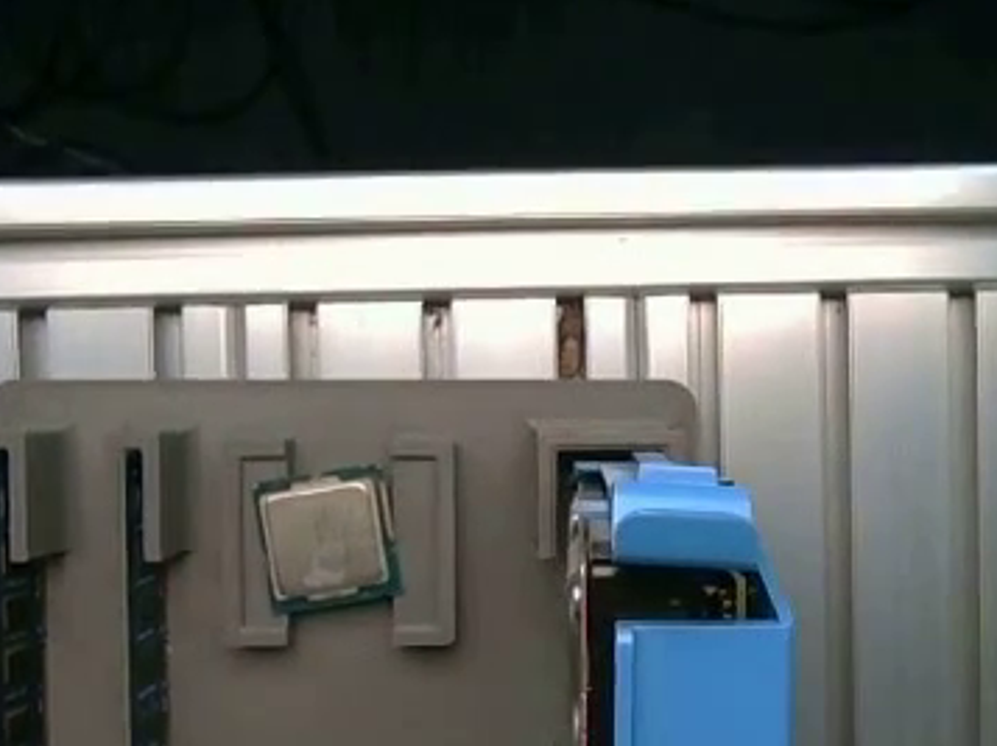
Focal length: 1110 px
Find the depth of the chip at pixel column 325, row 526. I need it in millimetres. Roughly 312 mm from the viewpoint.
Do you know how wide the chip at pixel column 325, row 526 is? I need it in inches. That'd be about 1.4 in.
